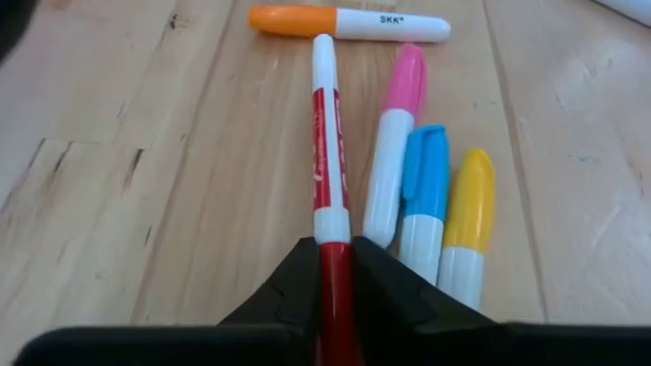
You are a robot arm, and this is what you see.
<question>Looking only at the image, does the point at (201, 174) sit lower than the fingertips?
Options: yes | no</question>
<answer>no</answer>
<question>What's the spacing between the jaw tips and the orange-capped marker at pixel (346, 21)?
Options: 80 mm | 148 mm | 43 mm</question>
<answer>80 mm</answer>
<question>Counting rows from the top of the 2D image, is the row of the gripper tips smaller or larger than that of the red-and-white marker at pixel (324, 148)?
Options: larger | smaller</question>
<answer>larger</answer>
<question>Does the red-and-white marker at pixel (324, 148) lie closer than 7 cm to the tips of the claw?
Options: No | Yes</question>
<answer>Yes</answer>
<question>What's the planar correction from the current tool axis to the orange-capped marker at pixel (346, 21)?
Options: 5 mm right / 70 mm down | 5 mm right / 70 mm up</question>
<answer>5 mm right / 70 mm up</answer>
